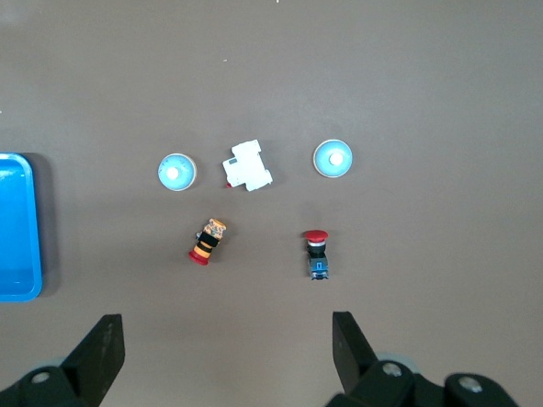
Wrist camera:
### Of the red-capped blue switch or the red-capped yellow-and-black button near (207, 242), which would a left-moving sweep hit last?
the red-capped yellow-and-black button

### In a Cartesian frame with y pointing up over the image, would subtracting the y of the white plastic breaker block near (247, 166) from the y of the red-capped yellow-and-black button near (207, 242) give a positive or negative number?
negative

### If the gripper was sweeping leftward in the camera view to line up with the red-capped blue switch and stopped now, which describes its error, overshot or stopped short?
overshot

